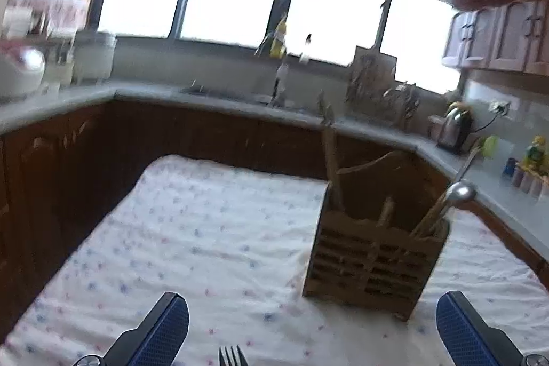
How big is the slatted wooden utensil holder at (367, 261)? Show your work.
Actual size ≈ 19.5 cm
Edges: (364, 306), (401, 152)
Apparent size = √((401 - 364)² + (306 - 152)²) = 158 px
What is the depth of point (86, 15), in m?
1.56
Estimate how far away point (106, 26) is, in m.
1.70
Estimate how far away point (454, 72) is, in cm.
200.2
